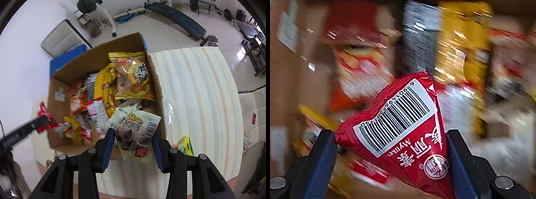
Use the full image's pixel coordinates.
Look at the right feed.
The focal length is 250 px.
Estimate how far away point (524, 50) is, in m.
0.25
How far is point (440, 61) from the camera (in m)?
0.26
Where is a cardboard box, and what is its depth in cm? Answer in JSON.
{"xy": [289, 21], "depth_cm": 22.9}
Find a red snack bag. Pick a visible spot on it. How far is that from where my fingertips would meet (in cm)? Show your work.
Where the fingertips would meet: at (389, 131), depth ≈ 13.1 cm
Red snack bag: at (403, 135), depth ≈ 10.0 cm
Forward = object depth - fingertip depth = 10.0 - 13.1 = -3.1 cm
Right of the fingertips ≈ 0.6 cm
Down from the fingertips ≈ -0.6 cm
Distance = √(forward² + right² + down²) = √((-3.1)² + 0.6² + (-0.6)²) = 3.2 cm
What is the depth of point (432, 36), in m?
0.26
